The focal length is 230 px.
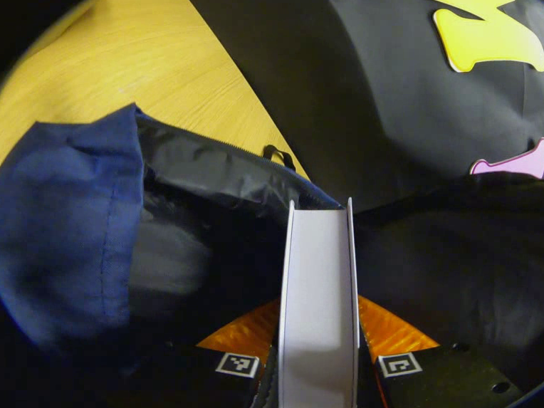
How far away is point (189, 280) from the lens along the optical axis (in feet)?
0.425

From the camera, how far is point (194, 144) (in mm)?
127

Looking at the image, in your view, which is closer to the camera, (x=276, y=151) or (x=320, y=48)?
(x=320, y=48)

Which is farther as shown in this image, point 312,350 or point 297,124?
point 297,124

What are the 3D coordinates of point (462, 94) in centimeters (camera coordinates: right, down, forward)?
(32.8, -23.7, 25.2)

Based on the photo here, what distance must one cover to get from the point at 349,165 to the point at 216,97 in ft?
1.004

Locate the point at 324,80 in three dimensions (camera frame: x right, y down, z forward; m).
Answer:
(0.073, -0.229, 0.308)

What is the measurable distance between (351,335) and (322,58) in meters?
0.381

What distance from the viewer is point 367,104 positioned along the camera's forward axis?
1.063 ft

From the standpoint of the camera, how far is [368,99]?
316 mm

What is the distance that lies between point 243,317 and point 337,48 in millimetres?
385

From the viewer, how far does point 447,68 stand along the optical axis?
227 millimetres

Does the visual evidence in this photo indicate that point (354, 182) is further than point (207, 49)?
Yes

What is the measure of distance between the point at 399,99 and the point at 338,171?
0.216 meters

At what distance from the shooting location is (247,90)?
1.109 ft

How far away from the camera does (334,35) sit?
0.240 m

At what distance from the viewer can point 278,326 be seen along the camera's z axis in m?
0.101
